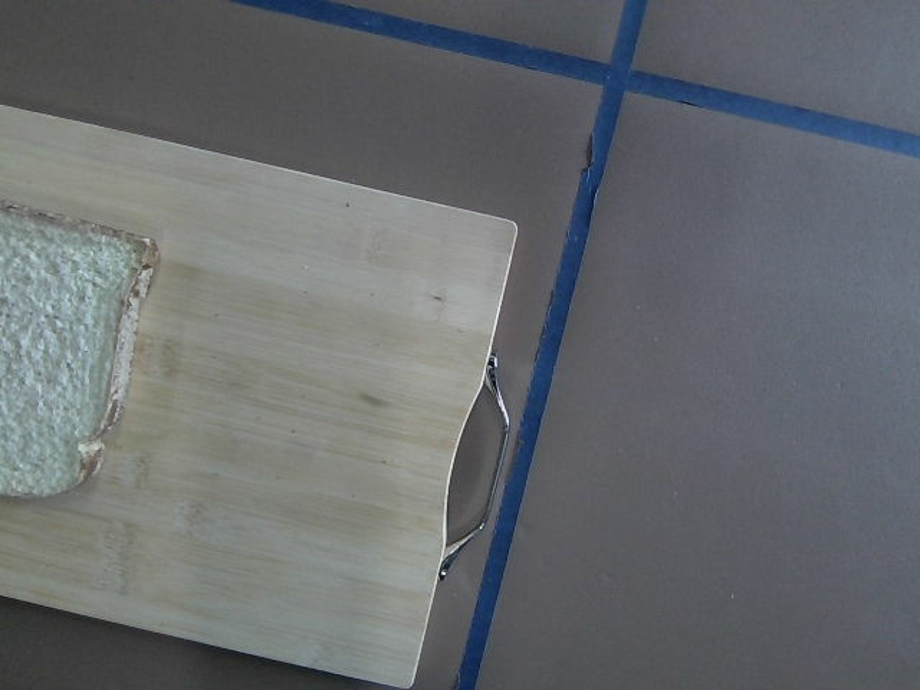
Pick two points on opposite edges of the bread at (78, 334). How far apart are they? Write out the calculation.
Actual size ≈ 13.1 cm
Opposite edges: (78, 220), (78, 483)
Size in pixels = 483 − 220 = 263 px
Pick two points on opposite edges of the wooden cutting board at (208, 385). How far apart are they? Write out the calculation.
Actual size ≈ 24.5 cm
Opposite edges: (152, 630), (259, 164)
Size in pixels = √((259 − 152)² + (630 − 164)²) = 478 px
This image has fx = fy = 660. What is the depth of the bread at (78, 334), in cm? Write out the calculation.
Depth = focal length × actual size ÷ size in pixels = 660 × 13.1 ÷ 263 = 32.9 cm
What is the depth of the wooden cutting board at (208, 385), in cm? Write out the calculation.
Depth = focal length × actual size ÷ size in pixels = 660 × 24.5 ÷ 478 = 33.8 cm
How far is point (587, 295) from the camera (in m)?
0.333
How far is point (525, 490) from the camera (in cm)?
34.2
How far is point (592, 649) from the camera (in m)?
0.350
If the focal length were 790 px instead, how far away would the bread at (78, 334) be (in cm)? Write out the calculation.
Depth = focal length × actual size ÷ size in pixels = 790 × 13.1 ÷ 263 = 39.3 cm
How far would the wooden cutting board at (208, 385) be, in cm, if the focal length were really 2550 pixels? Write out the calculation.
Depth = focal length × actual size ÷ size in pixels = 2550 × 24.5 ÷ 478 = 130.7 cm
